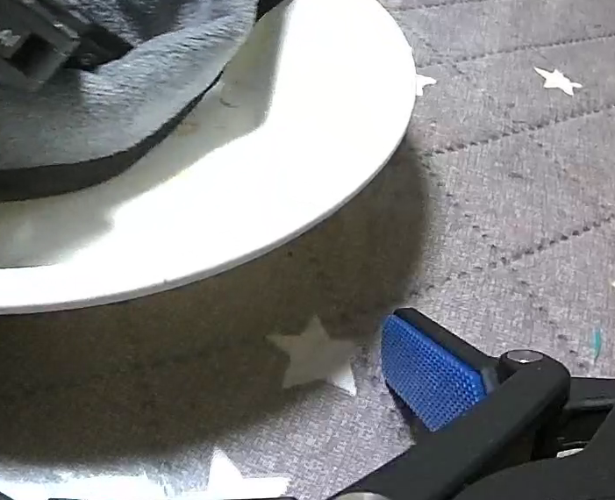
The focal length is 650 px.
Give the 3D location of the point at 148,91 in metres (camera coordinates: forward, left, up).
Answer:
(0.183, 0.046, 0.046)

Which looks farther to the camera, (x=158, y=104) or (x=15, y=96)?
(x=158, y=104)

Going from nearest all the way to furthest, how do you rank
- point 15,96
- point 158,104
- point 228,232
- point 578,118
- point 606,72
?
point 228,232
point 15,96
point 158,104
point 578,118
point 606,72

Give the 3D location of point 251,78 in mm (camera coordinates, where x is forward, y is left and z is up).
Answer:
(236, 20, 63)

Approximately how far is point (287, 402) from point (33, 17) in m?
0.118

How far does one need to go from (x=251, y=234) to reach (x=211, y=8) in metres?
0.105

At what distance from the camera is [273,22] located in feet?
0.795

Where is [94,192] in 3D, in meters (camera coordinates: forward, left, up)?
(0.191, 0.064, 0.017)

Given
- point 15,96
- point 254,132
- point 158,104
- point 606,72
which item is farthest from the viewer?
point 606,72

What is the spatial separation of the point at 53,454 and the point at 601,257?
0.170 meters

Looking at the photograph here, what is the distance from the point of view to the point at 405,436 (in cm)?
14.9

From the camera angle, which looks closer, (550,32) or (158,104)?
(158,104)

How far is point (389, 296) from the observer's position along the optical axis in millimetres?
180

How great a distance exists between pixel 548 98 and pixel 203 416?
206mm

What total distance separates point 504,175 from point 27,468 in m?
0.178

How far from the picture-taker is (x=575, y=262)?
198 mm

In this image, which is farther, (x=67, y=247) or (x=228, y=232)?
(x=67, y=247)

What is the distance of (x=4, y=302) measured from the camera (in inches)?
4.33

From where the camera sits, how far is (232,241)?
13.5cm

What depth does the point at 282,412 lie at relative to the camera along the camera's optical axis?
0.151 m

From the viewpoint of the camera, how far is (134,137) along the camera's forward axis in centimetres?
19.1

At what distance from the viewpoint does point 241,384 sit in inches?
6.08

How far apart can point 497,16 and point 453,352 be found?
264 mm
